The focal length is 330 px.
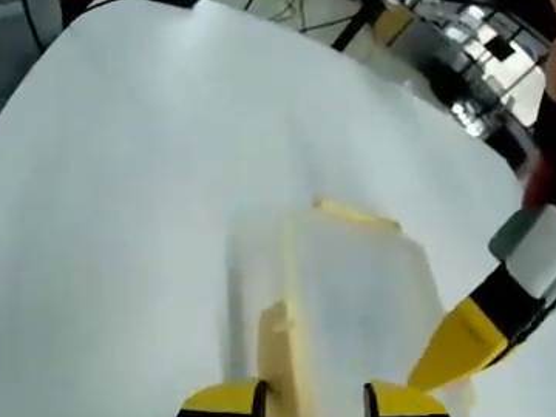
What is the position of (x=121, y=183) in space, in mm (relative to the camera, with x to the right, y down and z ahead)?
(-106, -19, 204)

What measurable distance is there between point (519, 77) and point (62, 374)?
229.00 inches

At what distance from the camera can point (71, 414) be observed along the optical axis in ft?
0.367

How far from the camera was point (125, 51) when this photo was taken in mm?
290

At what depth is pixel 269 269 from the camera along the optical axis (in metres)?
0.220

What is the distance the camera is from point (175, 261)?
0.191m

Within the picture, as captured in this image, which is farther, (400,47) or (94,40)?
(400,47)

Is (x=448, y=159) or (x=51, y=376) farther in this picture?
(x=448, y=159)

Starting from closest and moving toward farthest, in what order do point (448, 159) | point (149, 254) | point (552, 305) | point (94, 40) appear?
point (552, 305) → point (149, 254) → point (94, 40) → point (448, 159)

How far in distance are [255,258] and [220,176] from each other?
0.234 ft

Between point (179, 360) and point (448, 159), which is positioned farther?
point (448, 159)

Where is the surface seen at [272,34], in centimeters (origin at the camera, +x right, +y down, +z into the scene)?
(-1.5, -28.8, 48.8)

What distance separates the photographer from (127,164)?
0.704 ft

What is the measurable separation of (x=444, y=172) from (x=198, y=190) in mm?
420

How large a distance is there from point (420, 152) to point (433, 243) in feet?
0.648

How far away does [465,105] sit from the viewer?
4.161 meters

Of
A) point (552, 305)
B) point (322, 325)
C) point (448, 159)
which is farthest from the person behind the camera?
point (448, 159)

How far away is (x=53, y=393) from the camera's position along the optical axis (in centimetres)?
11.3

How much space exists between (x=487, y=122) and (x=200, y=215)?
511.6 centimetres

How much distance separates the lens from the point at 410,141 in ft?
1.599

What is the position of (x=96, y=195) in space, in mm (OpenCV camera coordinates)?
(-118, -11, 189)

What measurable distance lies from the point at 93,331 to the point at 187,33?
1.195 ft

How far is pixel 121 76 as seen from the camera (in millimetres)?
264
